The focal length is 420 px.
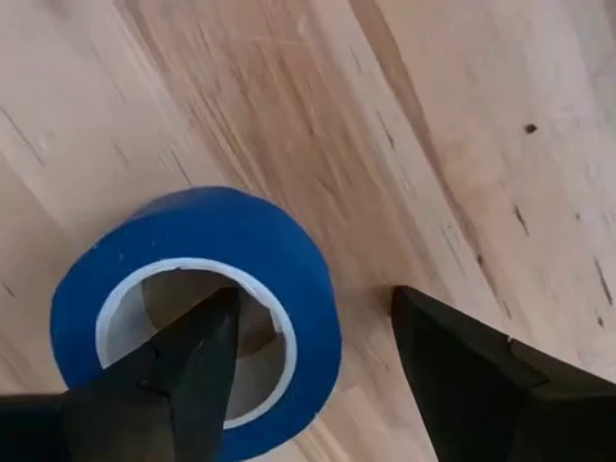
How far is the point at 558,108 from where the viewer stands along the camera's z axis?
101mm

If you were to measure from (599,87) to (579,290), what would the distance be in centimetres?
5.3

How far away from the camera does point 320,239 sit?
0.357 ft

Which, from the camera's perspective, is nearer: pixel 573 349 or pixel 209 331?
pixel 209 331

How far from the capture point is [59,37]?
0.091 meters

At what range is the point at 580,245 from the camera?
11.3 centimetres

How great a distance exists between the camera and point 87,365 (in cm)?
8.8

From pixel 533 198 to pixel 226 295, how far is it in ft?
0.265

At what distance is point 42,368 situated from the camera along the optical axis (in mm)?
118

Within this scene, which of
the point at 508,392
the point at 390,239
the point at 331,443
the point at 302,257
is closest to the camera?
the point at 508,392

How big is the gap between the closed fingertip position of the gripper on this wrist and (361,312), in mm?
14

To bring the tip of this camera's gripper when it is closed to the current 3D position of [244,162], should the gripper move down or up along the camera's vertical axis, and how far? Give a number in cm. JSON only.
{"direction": "up", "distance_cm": 3.5}

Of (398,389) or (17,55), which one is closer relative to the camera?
(17,55)

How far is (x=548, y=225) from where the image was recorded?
0.111m

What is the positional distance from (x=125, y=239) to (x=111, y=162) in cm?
2.9

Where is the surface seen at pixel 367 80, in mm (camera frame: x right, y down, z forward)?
(14, -35, 97)

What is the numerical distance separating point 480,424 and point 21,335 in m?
0.120

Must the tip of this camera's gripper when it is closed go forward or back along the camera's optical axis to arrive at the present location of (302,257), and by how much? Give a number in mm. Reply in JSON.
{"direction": "back", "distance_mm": 20}

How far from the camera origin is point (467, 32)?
0.095m

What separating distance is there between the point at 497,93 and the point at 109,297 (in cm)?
9.9

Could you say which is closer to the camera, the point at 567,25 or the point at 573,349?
the point at 567,25

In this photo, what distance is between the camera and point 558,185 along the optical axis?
0.107 m

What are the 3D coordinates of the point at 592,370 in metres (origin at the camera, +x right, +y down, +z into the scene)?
(0.083, 0.041, 0.126)

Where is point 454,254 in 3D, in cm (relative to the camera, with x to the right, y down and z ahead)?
(3.9, 0.6, 11.2)

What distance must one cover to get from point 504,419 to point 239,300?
62mm

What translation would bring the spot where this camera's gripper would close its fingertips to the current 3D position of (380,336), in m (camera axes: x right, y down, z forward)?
(0.017, 0.012, 0.009)

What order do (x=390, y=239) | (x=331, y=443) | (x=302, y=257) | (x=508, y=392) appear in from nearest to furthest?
(x=508, y=392) → (x=302, y=257) → (x=390, y=239) → (x=331, y=443)
